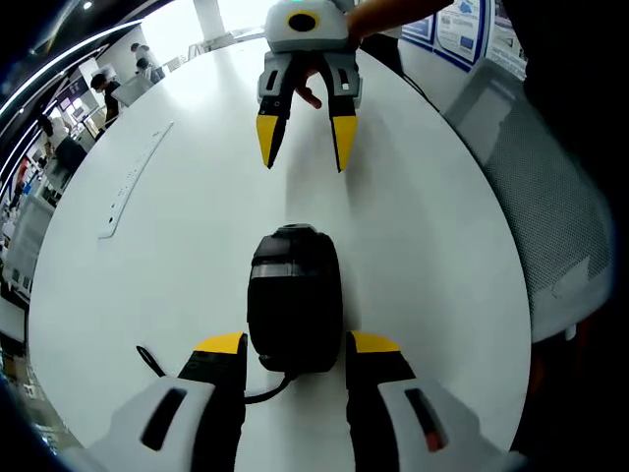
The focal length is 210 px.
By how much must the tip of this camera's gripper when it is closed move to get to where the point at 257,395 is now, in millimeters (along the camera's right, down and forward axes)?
(-40, 61, 8)

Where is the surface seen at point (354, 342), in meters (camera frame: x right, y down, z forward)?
(0.025, 0.053, 0.095)

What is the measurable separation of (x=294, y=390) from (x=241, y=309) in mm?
80

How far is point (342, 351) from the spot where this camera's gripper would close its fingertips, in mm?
45

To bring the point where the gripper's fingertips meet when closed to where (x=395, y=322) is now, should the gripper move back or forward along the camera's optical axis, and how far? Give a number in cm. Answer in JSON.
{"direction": "forward", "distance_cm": 3.3}

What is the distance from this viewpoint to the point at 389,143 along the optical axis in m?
0.25

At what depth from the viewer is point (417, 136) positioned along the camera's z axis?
25.7 centimetres

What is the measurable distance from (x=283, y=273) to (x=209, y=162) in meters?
0.24

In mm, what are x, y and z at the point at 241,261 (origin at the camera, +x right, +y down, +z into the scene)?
(-58, 20, 182)

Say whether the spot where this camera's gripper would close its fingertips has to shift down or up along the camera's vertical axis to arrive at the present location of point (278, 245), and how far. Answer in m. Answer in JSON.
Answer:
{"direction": "up", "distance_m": 0.056}

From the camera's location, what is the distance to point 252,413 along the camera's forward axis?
0.12 m

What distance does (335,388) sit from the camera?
0.13 metres

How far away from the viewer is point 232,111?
0.32m

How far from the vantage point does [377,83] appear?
364 mm

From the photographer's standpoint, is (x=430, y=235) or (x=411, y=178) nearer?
(x=430, y=235)

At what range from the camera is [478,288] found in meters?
0.15

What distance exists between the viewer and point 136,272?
18.3 cm

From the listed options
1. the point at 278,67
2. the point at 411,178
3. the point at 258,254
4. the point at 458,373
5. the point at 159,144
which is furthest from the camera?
the point at 159,144

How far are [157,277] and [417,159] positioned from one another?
0.34 metres

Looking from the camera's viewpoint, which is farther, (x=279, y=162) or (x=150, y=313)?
(x=279, y=162)

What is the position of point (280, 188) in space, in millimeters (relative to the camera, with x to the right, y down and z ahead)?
(-26, -55, 218)

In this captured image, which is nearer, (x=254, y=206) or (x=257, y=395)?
(x=257, y=395)

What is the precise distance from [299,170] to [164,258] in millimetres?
181

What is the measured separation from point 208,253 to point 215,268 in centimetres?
1.9

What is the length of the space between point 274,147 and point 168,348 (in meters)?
0.21

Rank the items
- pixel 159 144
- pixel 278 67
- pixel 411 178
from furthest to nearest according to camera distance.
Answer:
pixel 159 144 > pixel 411 178 > pixel 278 67

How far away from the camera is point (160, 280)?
17.7cm
